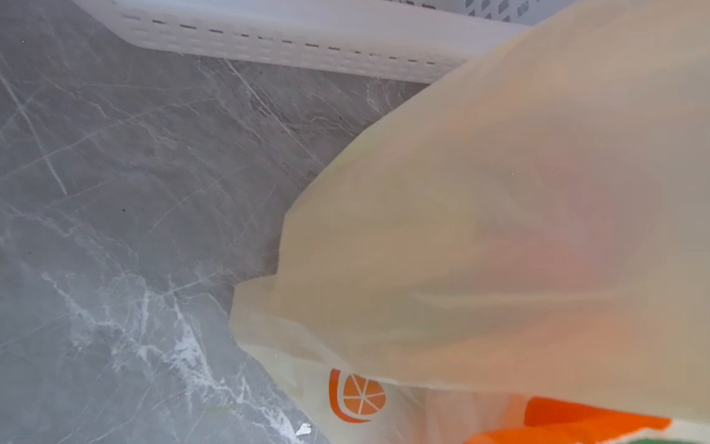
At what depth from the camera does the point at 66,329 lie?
220mm

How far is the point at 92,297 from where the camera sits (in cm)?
22.4

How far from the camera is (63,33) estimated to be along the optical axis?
247mm

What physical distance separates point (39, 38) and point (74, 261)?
10.5 cm

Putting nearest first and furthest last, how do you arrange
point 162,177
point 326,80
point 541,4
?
point 541,4
point 162,177
point 326,80

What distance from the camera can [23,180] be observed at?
230mm

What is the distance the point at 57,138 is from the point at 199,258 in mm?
82

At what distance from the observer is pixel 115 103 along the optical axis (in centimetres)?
24.5

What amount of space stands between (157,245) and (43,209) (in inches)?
1.91

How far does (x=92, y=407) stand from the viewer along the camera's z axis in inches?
8.46

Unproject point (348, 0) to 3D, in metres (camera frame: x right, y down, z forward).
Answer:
(0.000, -0.076, 0.164)

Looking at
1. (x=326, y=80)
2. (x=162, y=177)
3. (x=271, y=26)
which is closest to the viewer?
(x=271, y=26)

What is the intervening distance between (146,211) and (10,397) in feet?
0.30

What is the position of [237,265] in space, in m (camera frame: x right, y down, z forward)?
(-0.059, 0.023, 0.239)

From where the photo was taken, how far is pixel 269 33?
0.536ft

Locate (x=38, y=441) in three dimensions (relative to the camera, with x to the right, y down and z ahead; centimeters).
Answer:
(-13.6, 9.2, 20.9)

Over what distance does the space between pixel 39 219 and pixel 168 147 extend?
63 millimetres

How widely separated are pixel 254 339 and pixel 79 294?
80 mm

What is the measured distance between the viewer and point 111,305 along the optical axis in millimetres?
225

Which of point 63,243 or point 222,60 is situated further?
point 222,60

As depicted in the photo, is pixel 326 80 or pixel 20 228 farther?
pixel 326 80

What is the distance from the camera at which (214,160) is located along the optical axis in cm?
24.8
